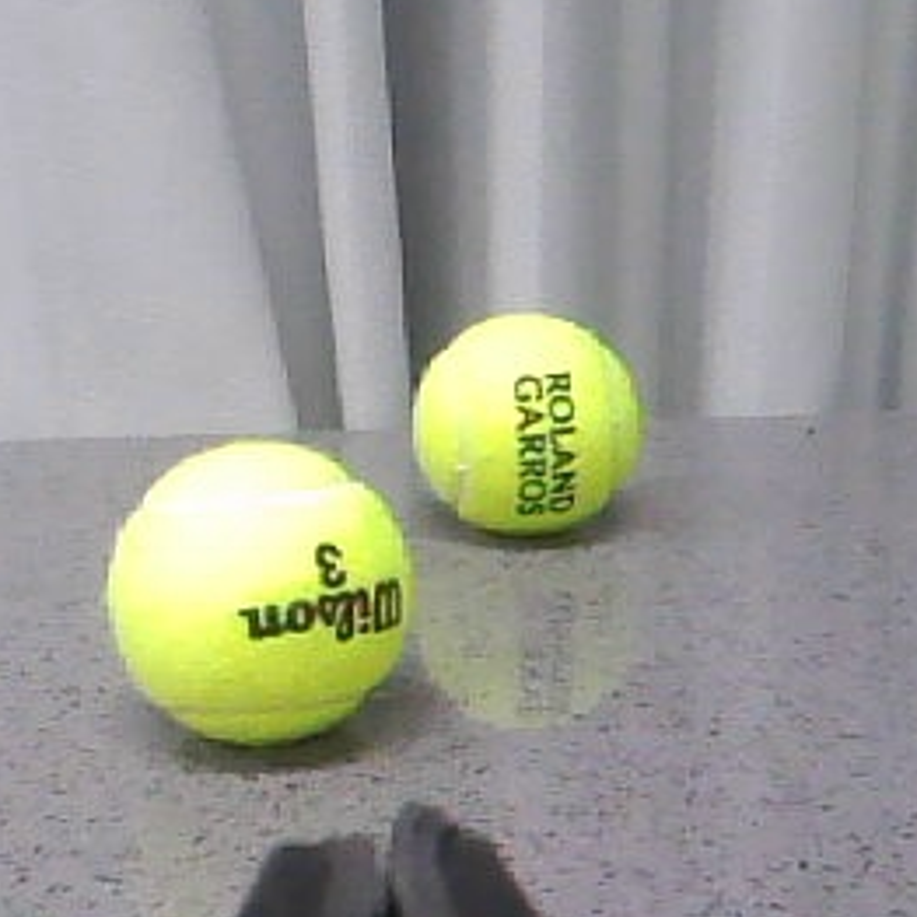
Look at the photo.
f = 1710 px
object width the Wilson tennis ball at [260, 575]	0.064 meters
distance from camera to the Wilson tennis ball at [260, 575]	0.356 meters
